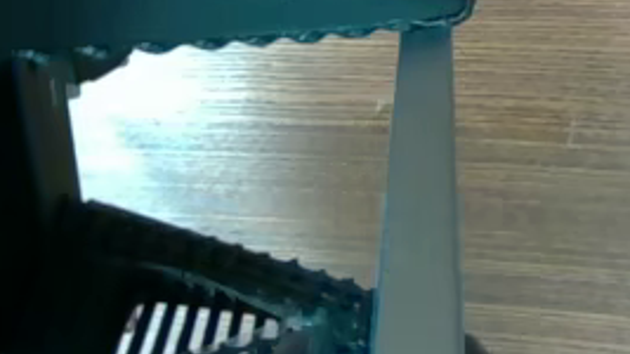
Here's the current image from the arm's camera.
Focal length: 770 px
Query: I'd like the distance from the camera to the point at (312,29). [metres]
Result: 0.101 m
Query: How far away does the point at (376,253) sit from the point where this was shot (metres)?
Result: 0.363 m
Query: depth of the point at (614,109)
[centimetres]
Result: 33.3 cm
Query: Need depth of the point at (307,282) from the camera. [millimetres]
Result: 163 mm
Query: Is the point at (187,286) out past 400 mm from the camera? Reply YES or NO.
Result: NO
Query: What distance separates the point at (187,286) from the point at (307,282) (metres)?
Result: 0.025 m
